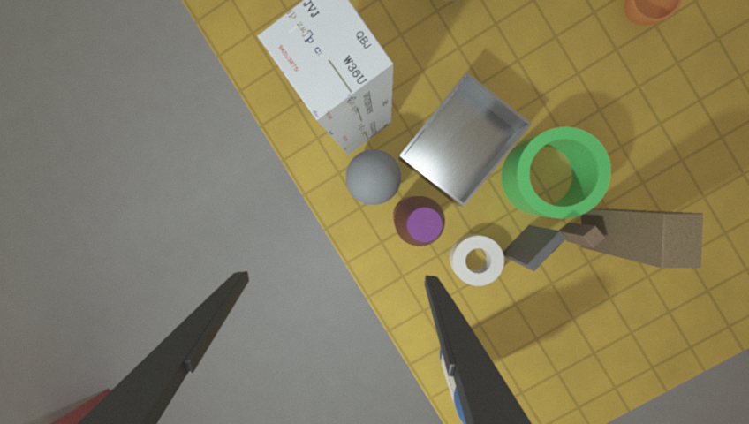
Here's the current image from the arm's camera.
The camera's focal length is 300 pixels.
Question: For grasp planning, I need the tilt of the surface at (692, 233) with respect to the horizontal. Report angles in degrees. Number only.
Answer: 0

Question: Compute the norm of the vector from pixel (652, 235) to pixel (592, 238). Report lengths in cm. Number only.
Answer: 5.6

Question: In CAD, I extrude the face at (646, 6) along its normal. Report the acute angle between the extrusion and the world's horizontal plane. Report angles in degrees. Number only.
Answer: 90

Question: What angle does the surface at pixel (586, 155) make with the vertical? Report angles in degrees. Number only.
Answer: 0

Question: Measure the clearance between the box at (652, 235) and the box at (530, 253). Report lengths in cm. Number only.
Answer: 5.8

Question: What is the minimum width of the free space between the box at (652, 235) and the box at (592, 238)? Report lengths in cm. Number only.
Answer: 0.4

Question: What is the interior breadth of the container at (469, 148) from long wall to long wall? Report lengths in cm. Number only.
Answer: 9.1

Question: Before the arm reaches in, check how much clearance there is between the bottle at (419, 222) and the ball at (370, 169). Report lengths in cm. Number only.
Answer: 1.0

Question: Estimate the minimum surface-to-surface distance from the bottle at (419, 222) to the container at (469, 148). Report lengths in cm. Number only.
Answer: 2.1

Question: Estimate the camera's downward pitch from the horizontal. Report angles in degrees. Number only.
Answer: 86

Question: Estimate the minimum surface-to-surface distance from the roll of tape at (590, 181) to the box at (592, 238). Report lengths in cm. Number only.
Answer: 1.8

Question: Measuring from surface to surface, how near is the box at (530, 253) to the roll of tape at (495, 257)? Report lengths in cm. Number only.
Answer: 0.4

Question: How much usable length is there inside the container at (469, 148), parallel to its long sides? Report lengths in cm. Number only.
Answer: 11.7

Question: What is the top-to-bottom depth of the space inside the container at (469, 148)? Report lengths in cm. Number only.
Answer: 3.2

